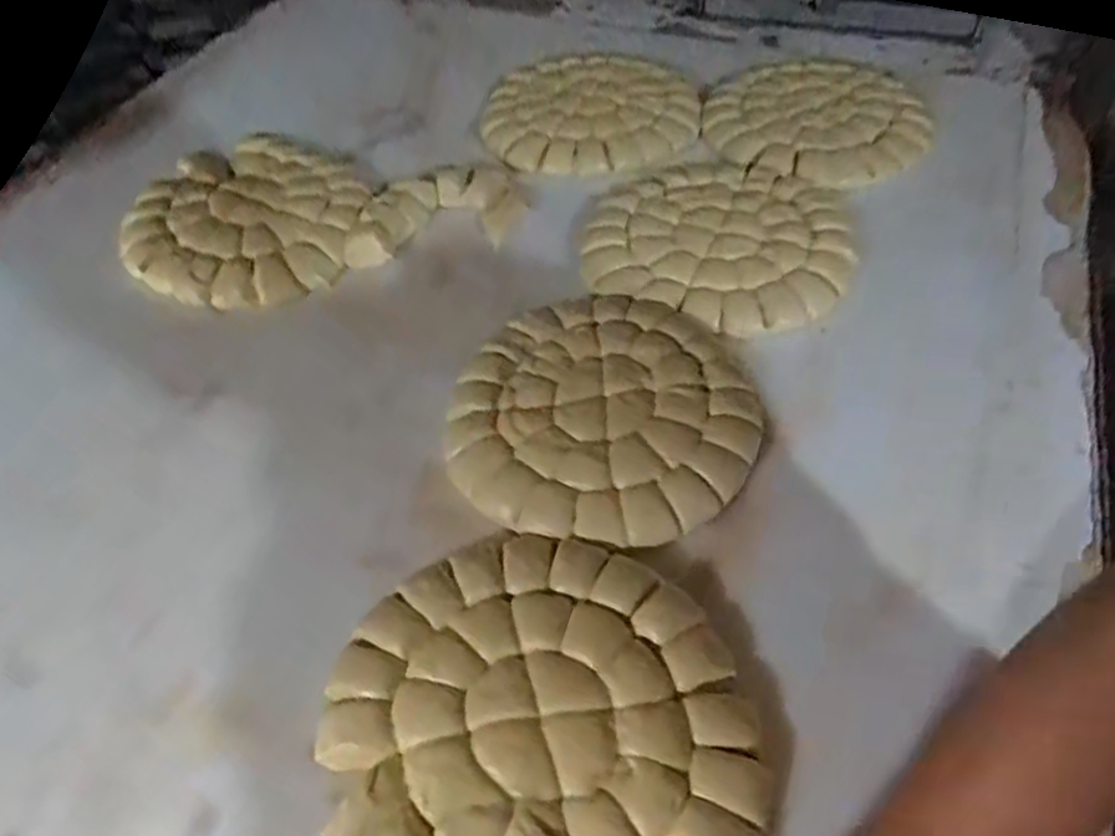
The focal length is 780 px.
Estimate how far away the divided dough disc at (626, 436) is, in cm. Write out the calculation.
Edges: (446, 420), (767, 420)
Physical span ≈ 27.6 cm
Span in the image = 767 − 446 = 321 px
Depth = focal length × physical span ÷ span in the image = 780 × 27.6 ÷ 321 = 67.1 cm
